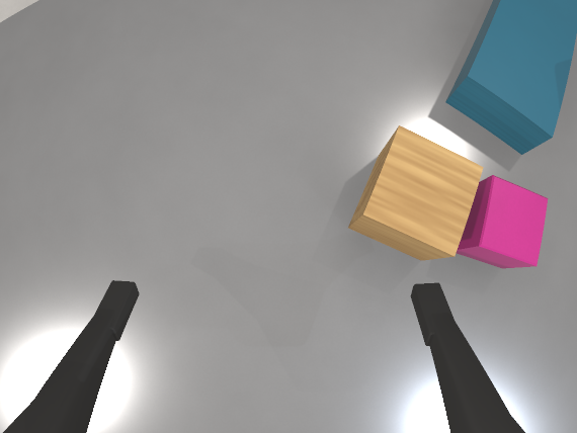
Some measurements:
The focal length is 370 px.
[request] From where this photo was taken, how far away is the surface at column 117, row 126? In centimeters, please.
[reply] ~17.5 cm
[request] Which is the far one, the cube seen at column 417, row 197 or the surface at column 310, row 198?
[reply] the surface at column 310, row 198
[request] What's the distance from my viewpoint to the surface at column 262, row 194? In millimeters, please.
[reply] ~168 mm
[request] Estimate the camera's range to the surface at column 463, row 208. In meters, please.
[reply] ~0.128 m
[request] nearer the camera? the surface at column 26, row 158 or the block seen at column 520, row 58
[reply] the block seen at column 520, row 58
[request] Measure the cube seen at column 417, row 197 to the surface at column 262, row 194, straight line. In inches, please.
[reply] ~2.8 in
